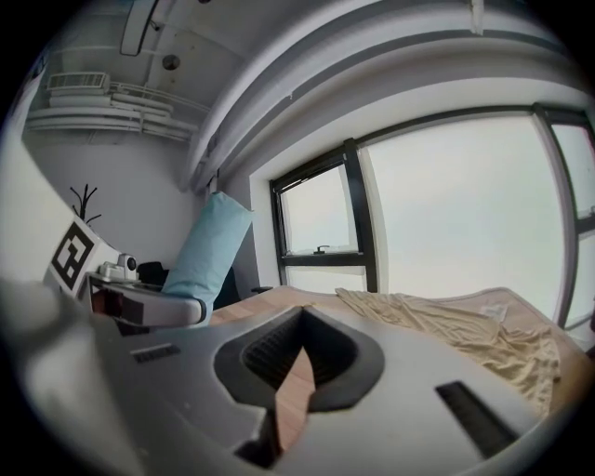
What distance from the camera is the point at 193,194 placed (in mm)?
1755

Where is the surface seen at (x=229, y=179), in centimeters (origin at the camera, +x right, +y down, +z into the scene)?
(-92.6, -72.1, 163.3)

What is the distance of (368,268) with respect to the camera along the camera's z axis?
90.4 cm

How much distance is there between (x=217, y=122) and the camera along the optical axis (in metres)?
0.772

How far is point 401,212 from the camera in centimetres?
83.7

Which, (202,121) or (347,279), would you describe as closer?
(347,279)

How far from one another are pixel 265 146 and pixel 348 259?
1.227m

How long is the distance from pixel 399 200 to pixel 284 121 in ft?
3.497

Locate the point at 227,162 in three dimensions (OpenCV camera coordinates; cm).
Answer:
(-85.4, -85.4, 141.7)

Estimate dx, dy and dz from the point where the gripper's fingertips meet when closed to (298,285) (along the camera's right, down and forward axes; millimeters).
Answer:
(-13, 473, 1311)

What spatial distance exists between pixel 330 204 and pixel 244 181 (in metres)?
0.913

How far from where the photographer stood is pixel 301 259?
4.380 feet

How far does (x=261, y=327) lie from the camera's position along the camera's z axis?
0.224 feet

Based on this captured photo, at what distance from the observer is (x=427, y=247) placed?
73.1 centimetres

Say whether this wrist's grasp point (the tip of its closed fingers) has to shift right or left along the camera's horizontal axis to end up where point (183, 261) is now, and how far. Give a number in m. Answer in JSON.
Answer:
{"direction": "left", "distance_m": 0.118}

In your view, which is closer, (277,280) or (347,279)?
(347,279)

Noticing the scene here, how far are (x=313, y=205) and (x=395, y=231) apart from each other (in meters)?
0.723

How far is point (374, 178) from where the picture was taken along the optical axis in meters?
0.934

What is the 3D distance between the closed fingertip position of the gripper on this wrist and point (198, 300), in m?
0.091

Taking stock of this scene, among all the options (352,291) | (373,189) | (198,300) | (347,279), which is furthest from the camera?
(347,279)

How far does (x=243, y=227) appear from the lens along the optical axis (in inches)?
6.69

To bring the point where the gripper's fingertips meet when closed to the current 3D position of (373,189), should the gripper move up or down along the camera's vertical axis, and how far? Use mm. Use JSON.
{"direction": "up", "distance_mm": 394}

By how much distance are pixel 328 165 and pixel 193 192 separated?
1949 millimetres

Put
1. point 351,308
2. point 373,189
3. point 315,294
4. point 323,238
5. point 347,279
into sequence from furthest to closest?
point 323,238 → point 347,279 → point 373,189 → point 315,294 → point 351,308

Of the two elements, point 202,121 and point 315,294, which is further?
point 202,121

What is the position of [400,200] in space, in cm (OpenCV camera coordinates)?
(68.4, -24.3, 83.5)

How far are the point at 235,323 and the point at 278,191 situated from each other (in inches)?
59.47
